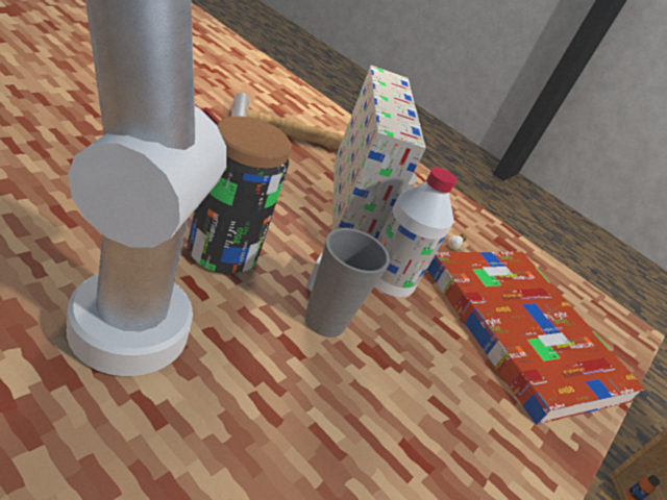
**Question:** Which is the more distant of pixel x=302, y=171 and the box seen at x=376, y=153?
**Answer:** Pixel x=302, y=171

**Question:** Is the jar seen at x=240, y=197 in excess of 0.9 meters from the lens? (Y/N)
**Answer:** N

**Question:** Is the gap between the camera and the cup seen at x=343, y=280 smaller than 0.31 meters? (Y/N)
**Answer:** N

